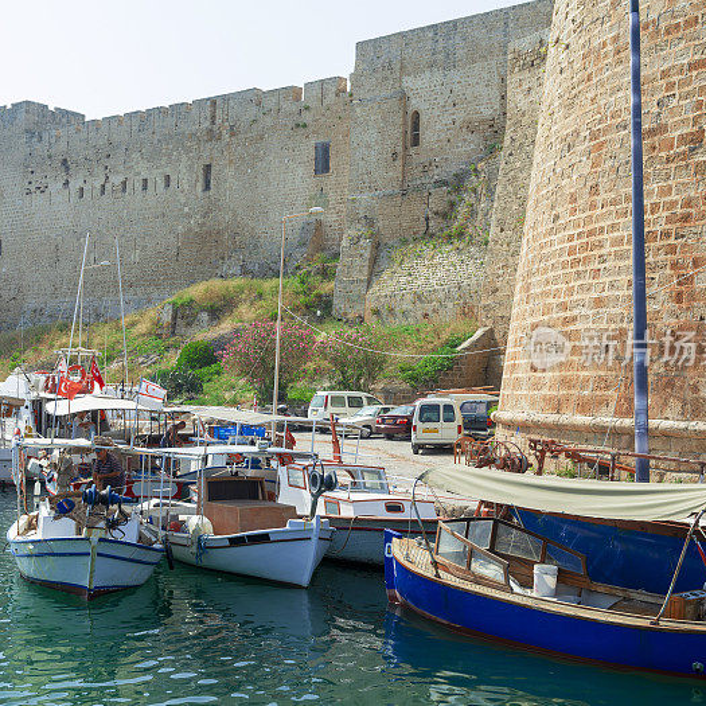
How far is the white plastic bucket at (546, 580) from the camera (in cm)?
971.9
